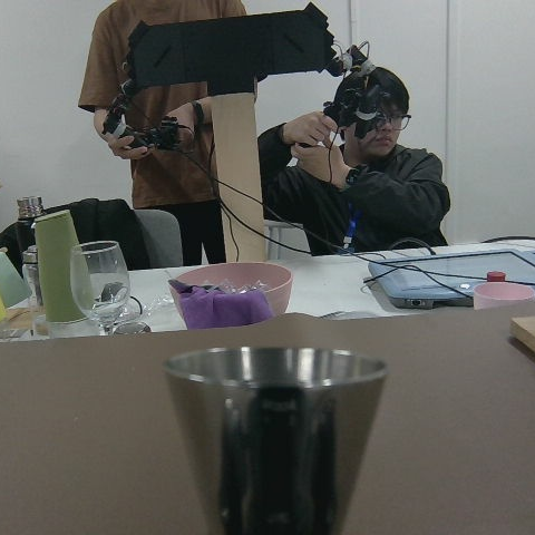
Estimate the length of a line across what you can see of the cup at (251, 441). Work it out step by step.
Physical size ≈ 6.6 cm
Endpoints: (184, 441), (366, 441)
Size in pixels = 366 - 184 = 182 px
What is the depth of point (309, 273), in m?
1.144
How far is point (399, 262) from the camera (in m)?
1.059
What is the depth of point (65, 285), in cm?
71.0
